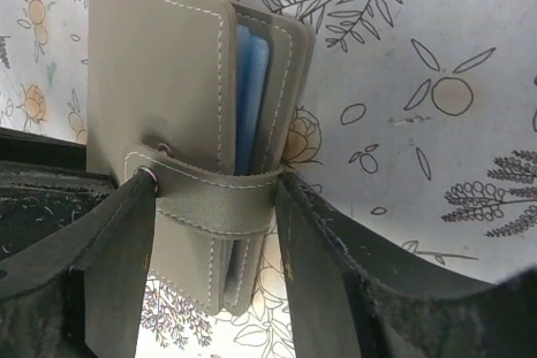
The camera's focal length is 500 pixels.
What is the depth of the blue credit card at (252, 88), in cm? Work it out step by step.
True size ~ 3.8 cm
Edge pixels: (252, 164), (253, 35)
Size in the image = sqrt((253 - 252)**2 + (164 - 35)**2) = 129 px
Depth = focal length * true size / size in the image = 500 * 3.8 / 129 = 14.7 cm
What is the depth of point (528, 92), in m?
0.107
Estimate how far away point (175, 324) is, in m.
0.206
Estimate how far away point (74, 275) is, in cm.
7.4
